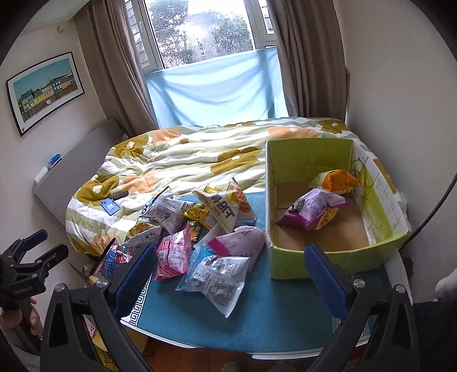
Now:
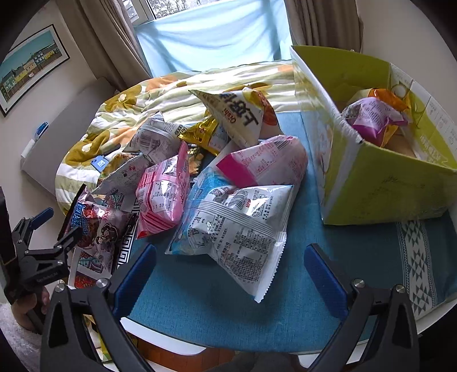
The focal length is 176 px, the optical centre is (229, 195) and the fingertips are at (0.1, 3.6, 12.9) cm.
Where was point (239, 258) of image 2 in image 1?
[216, 294]
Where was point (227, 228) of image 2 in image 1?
[211, 279]
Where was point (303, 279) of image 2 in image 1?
[256, 307]
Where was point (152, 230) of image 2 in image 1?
[167, 275]
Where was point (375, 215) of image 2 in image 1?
[301, 274]
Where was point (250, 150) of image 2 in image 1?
[226, 236]
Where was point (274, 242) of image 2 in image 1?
[236, 287]
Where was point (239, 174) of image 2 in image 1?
[220, 249]
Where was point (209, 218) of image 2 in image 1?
[202, 274]
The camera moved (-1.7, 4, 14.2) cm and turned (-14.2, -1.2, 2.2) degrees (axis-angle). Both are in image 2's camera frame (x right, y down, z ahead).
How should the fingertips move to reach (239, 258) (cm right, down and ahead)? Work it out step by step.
In image 1: (216, 294)
Lens distortion: large, but it has little effect on this depth
Without the rotation = (216, 294) rotated by (14.2, 1.2, -2.2) degrees = (223, 243)
Shift in x = 223 − 239 = -16 px
Pixels from centre = 223 − 229 = -6 px
Depth = (focal length × move right − pixels from centre × move ahead) / shift = (176 × (-1.7) − (-6) × 14.2) / (-16) = (-299.2 − (-85.2)) / (-16) = -214 / (-16) = 13.4 cm
Right of the camera ≈ 0.8 cm
Down from the camera ≈ 5.1 cm
From the fingertips = (right, down, depth) − fingertips = (0.8, 5.1, 13.4) − (0.1, 3.6, 12.9) = (0.7, 1.5, 0.5) cm
Between the fingers? maybe
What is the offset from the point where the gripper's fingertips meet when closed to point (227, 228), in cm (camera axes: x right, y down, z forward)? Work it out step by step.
In image 1: (211, 279)
Lens distortion: small
Without the rotation = (211, 279) rotated by (14.2, 1.2, -2.2) degrees = (218, 231)
Shift in x = 218 − 227 = -9 px, too small to triangulate
Depth by eye ≈ 13.4 cm
Right of the camera = (x − centre x) × depth / focal length = (227 − 229) × 13.4 / 176 = -0.2 cm
Down from the camera = (y − centre y) × depth / focal length = (228 − 195) × 13.4 / 176 = 2.5 cm
From the fingertips = (right, down, depth) − fingertips = (-0.2, 2.5, 13.4) − (0.1, 3.6, 12.9) = (-0.3, -1.1, 0.5) cm
Between the fingers? maybe
